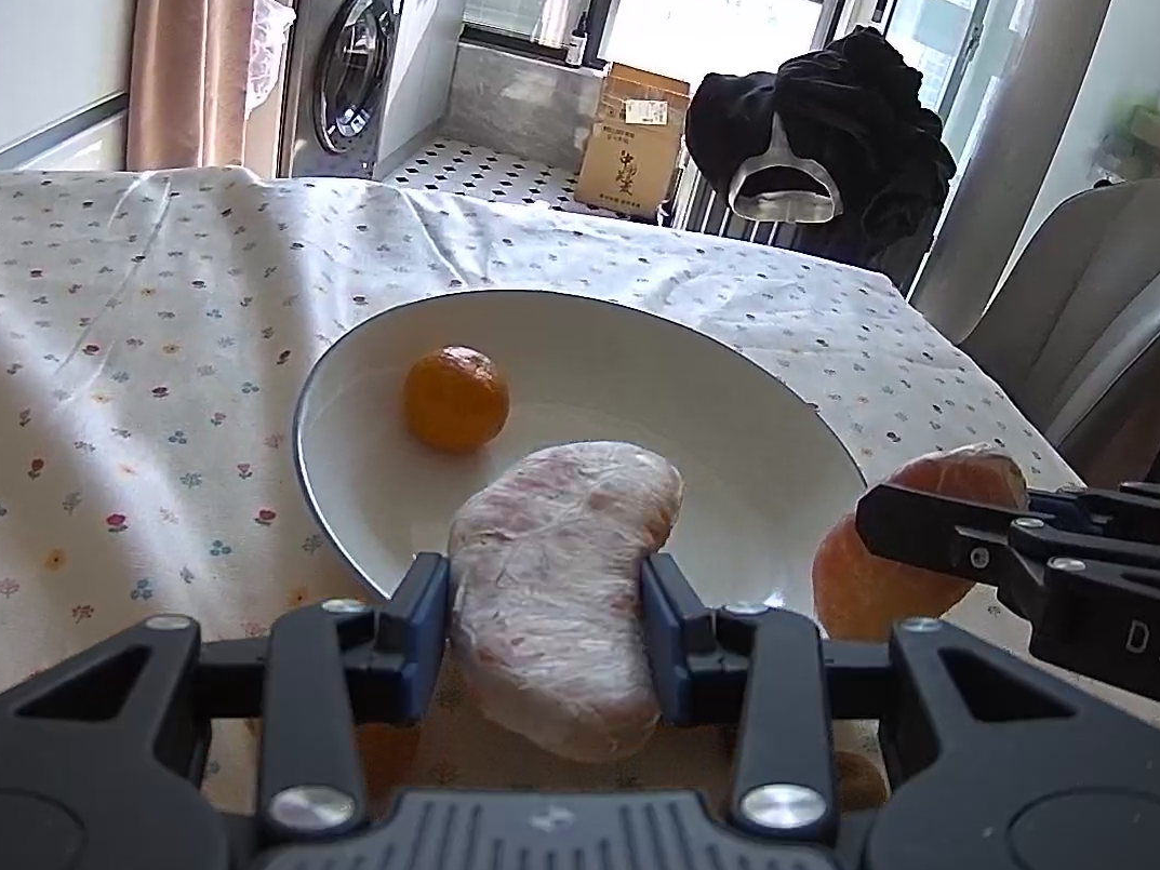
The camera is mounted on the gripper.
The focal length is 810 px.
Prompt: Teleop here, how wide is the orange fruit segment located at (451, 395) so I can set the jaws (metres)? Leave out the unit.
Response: 0.04

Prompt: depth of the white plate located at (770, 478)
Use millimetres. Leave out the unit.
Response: 319

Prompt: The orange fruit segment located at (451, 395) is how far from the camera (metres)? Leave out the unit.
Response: 0.29

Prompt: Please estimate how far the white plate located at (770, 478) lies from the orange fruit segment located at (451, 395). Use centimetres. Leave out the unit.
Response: 13

